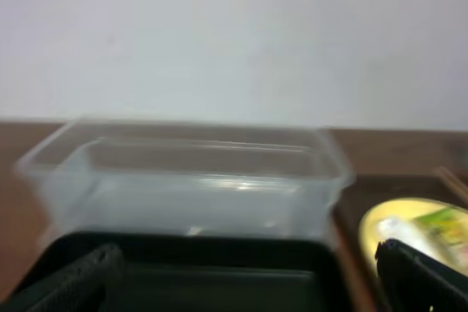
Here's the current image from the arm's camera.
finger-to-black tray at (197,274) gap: 8.3 inches
